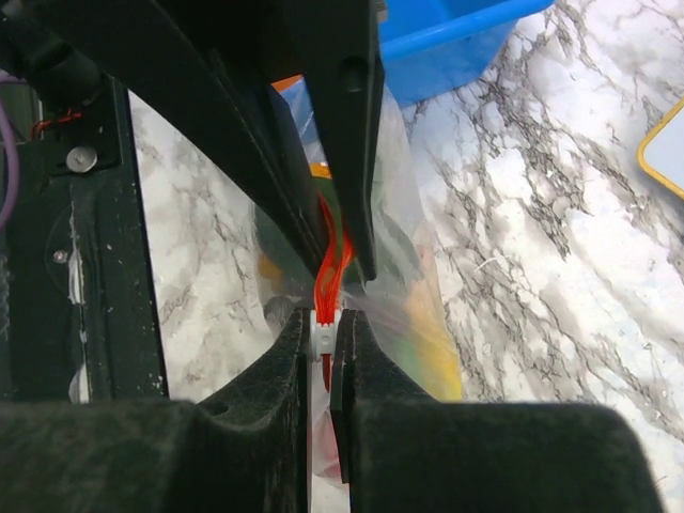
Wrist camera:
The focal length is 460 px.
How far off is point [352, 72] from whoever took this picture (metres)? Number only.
0.108
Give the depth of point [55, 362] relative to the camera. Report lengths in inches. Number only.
15.8
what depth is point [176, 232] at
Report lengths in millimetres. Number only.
443
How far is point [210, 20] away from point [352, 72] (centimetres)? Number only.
3.6
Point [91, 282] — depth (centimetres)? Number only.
42.7
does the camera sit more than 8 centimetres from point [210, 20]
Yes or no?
yes
